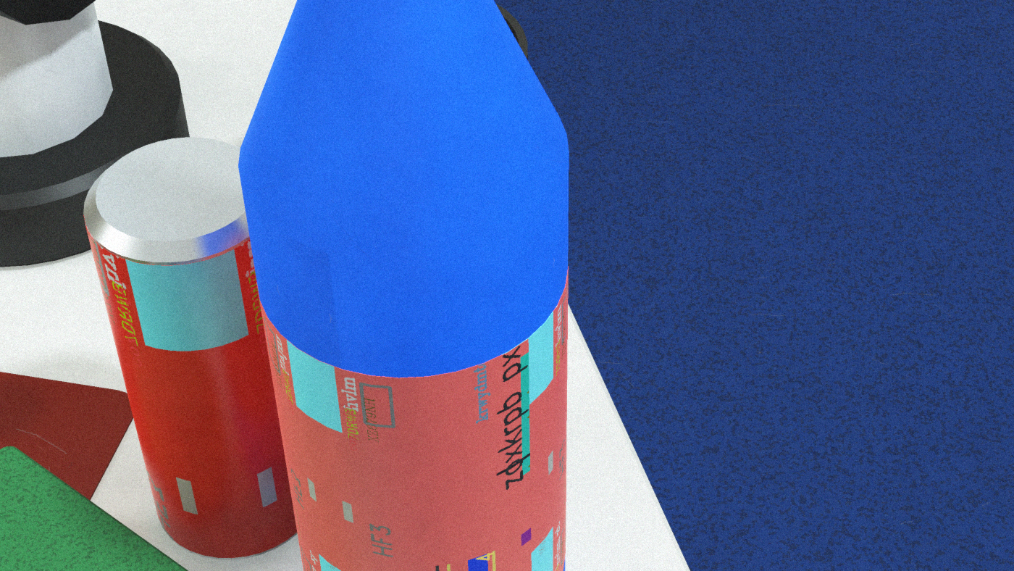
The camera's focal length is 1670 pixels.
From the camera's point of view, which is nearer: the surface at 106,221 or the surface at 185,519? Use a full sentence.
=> In the comparison between the surface at 106,221 and the surface at 185,519, the closer to the camera is the surface at 106,221.
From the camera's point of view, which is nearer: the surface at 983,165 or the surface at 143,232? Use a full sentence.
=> In the comparison between the surface at 983,165 and the surface at 143,232, the closer to the camera is the surface at 143,232.
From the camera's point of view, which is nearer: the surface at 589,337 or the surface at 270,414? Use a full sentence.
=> In the comparison between the surface at 589,337 and the surface at 270,414, the closer to the camera is the surface at 270,414.
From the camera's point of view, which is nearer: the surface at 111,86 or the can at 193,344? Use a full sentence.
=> In the comparison between the surface at 111,86 and the can at 193,344, the closer to the camera is the can at 193,344.
